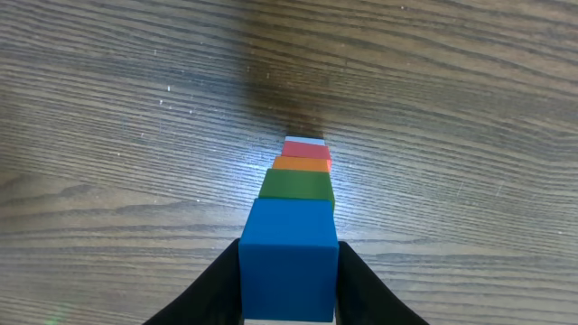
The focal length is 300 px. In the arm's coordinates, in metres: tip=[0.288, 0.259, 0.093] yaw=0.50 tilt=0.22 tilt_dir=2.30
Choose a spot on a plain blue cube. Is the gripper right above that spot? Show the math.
Plain blue cube: at (289, 257)
Going straight down, the gripper lands at: (288, 256)
Offset right in the image ≈ 0.001 m
Offset up in the image ≈ 0.013 m
Image right, in the arm's axes = (cos(yaw), sin(yaw)) = (cos(0.50), sin(0.50)) = (0.878, 0.479)
Image up, in the arm's axes = (-sin(yaw), cos(yaw)) = (-0.479, 0.878)
Move = offset right * image right + offset up * image up = 0.001 * (0.878, 0.479) + 0.013 * (-0.479, 0.878) = (-0.005, 0.012) m
Target = tip + move = (0.288, 0.259) + (-0.005, 0.012) = (0.283, 0.271) m
Length of the move = sqrt((-0.005)^2 + 0.012^2) = 0.013 m
Lined up (within 0.02 m)? 0.013 < 0.02, so yes
